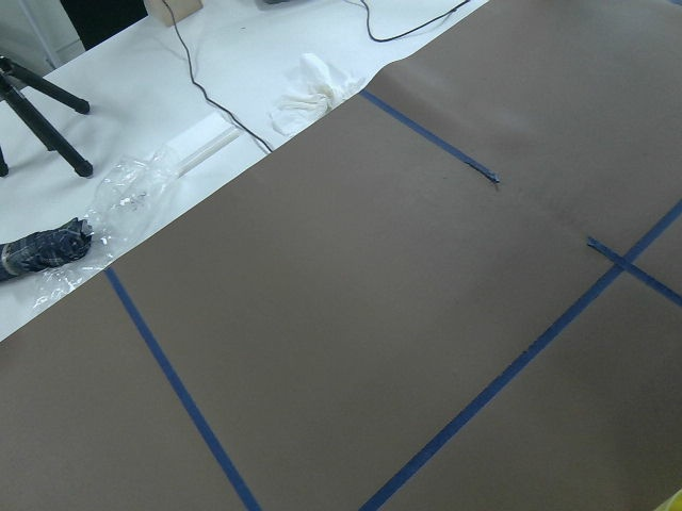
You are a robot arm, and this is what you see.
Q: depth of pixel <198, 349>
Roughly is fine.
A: 20 inches
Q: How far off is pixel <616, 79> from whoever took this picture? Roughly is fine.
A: 24 inches
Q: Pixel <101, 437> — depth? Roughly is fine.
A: 19 inches
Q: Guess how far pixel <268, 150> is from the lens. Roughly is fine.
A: 32 inches
